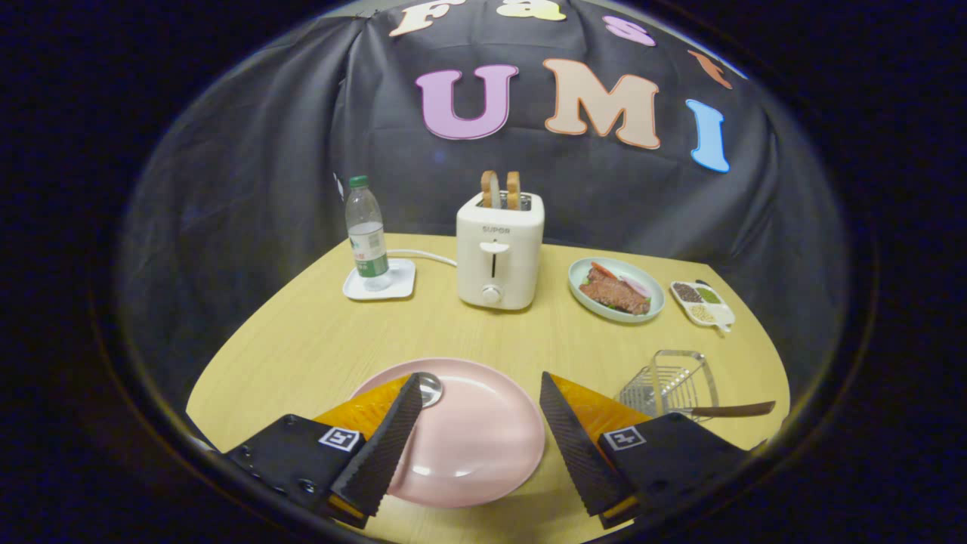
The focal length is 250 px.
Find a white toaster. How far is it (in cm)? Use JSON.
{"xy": [498, 231], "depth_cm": 32.3}
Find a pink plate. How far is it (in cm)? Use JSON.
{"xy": [474, 446], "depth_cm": 20.0}
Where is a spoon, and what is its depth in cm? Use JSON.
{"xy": [431, 387], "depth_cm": 25.6}
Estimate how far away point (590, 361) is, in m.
0.309
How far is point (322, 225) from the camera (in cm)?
71.0
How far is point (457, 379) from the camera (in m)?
0.275
